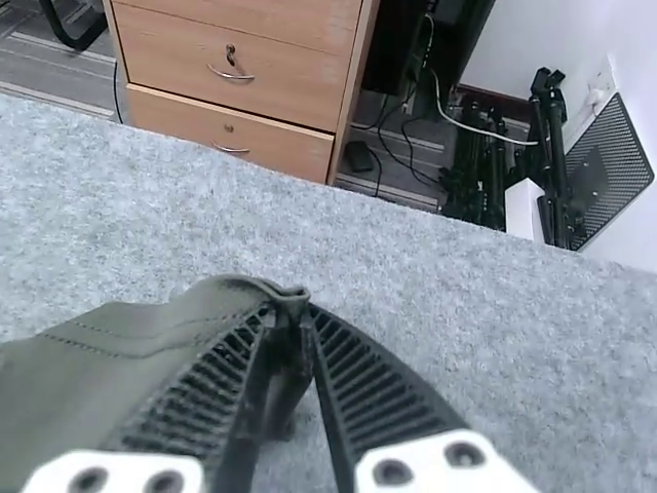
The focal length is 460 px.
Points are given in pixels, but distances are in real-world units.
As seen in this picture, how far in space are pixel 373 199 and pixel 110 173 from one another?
14.4cm

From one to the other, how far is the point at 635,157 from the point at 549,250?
0.729 meters

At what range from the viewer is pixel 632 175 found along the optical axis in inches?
31.92

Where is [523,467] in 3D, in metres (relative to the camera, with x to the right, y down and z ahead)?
(0.079, 0.088, 0.185)

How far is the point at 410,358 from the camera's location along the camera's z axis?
209 millimetres

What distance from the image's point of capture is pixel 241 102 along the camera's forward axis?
3.063ft

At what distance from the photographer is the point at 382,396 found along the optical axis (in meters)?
0.094

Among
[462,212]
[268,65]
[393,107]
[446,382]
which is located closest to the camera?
[446,382]

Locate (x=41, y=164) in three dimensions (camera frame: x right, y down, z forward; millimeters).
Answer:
(-153, -43, 256)

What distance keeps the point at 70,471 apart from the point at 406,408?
0.058 meters

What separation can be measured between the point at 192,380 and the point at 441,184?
45.11 inches

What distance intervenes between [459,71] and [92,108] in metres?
0.992

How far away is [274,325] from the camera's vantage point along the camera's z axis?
129mm

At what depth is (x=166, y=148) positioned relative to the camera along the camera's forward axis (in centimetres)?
26.4

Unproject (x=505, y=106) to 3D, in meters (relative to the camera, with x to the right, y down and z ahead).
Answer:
(0.524, -0.395, 1.344)

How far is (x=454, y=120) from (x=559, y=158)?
378 millimetres

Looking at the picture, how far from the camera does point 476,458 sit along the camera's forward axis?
78 mm

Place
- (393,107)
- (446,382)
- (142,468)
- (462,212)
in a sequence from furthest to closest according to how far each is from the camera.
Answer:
(393,107)
(462,212)
(446,382)
(142,468)

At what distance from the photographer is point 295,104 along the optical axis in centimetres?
91.3

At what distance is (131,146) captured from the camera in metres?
0.263

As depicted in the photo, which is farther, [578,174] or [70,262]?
[578,174]

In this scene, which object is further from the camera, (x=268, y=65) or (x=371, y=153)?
(x=371, y=153)
